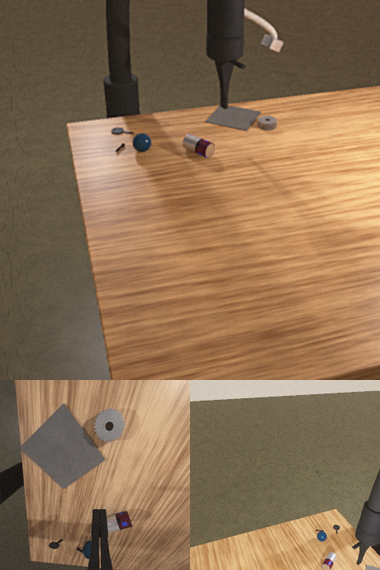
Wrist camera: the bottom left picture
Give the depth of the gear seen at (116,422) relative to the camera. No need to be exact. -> Somewhere near 14 centimeters.
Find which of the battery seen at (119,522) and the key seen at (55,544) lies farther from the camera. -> My answer is the key.
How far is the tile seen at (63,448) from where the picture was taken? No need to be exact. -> It's 17 centimeters away.
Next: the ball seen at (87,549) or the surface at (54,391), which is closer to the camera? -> It's the surface at (54,391).
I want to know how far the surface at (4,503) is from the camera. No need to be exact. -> About 113 centimeters.
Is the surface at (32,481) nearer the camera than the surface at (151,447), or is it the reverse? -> The surface at (151,447) is closer to the camera.
